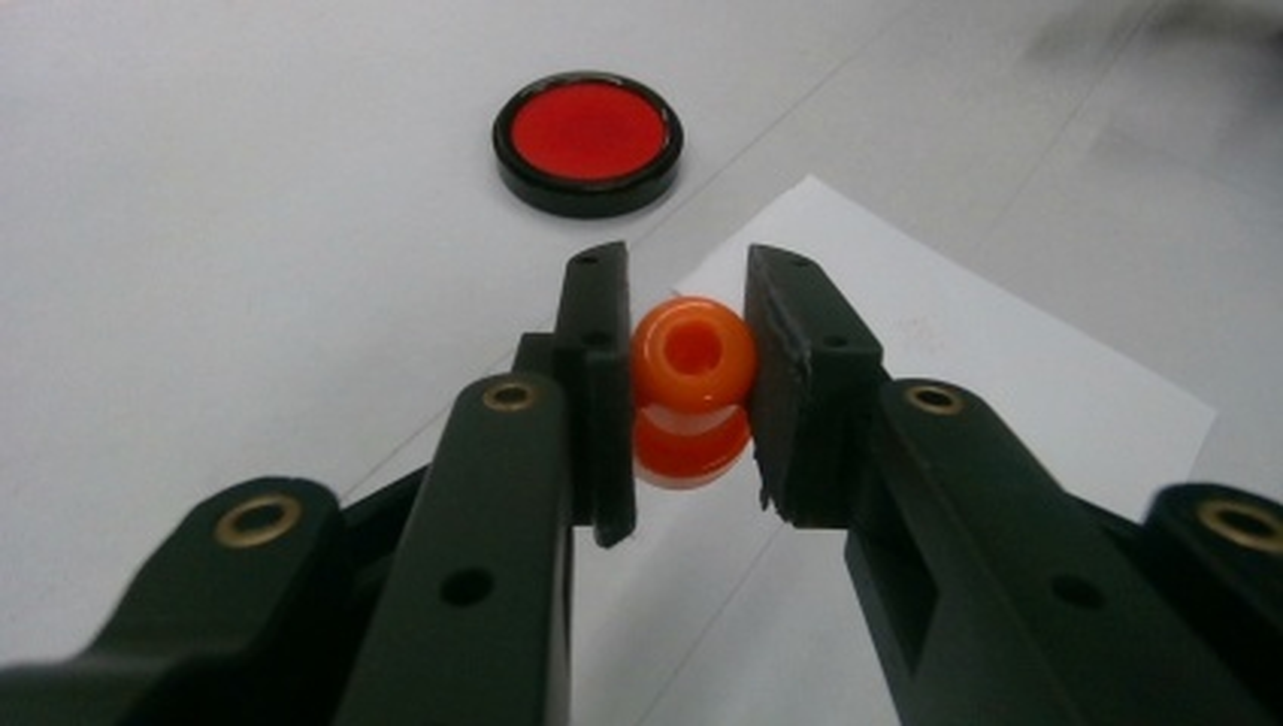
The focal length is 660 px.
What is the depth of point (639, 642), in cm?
14.9
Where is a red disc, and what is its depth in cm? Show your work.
Pixel: (591, 128)
Edges: (512, 131), (667, 131)
Apparent size = 667 − 512 = 155 px
Physical size ≈ 5.5 cm
Depth = focal length × physical size ÷ apparent size = 660 × 5.5 ÷ 155 = 23.4 cm
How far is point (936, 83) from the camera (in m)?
0.284
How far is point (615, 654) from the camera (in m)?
0.148
